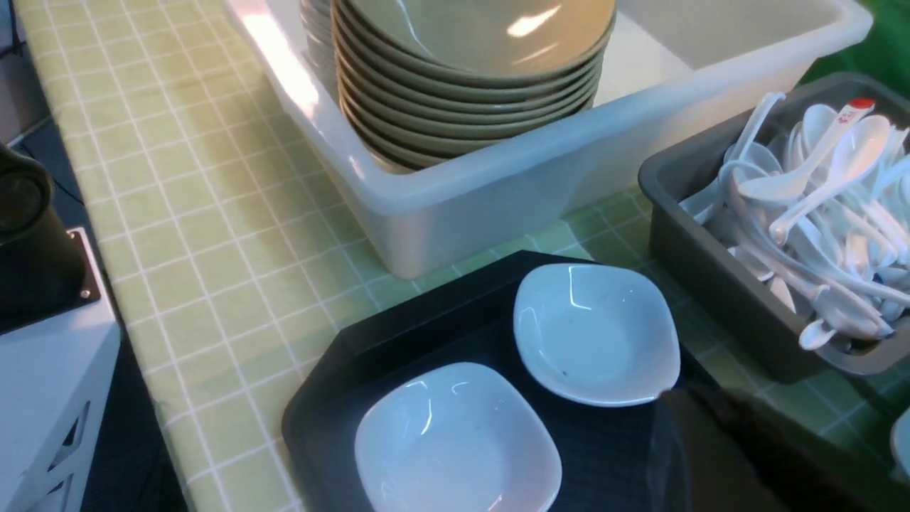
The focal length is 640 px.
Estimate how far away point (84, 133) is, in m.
0.583
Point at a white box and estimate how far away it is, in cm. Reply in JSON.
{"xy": [680, 80], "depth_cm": 46.6}
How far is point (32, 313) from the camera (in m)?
0.461
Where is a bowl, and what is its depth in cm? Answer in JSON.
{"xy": [456, 454], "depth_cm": 42.7}
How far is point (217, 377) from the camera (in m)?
0.455
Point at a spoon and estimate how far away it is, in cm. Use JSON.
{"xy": [775, 189], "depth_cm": 46.3}
